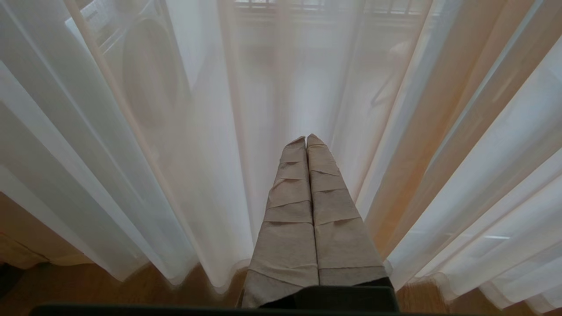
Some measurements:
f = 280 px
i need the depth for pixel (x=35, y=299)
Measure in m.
1.069 m.
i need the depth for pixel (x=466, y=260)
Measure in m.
0.934 m.
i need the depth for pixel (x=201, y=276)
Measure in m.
1.117 m.
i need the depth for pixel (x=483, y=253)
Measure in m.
0.880 m.
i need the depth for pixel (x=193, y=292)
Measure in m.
1.080 m.
